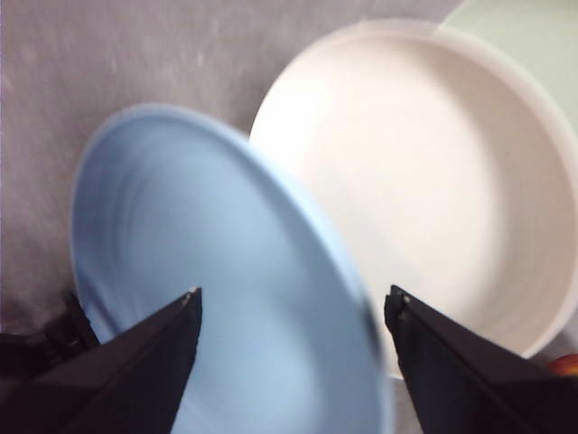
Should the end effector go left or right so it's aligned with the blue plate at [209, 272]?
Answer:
left
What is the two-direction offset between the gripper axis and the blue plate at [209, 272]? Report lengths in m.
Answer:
left: 0.044, down: 0.027
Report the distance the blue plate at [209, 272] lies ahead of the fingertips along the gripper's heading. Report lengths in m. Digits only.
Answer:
0.069
